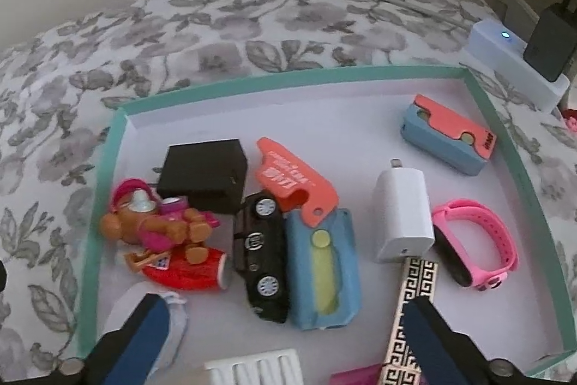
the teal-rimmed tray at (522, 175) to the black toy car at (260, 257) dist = 7.2 inches
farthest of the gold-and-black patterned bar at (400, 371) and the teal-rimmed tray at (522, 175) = the teal-rimmed tray
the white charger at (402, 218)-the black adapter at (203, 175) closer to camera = the white charger
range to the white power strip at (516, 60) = 9.6 inches
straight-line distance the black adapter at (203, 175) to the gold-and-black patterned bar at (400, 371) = 6.2 inches
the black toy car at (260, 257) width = 1.1 inches
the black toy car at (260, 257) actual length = 2.7 inches
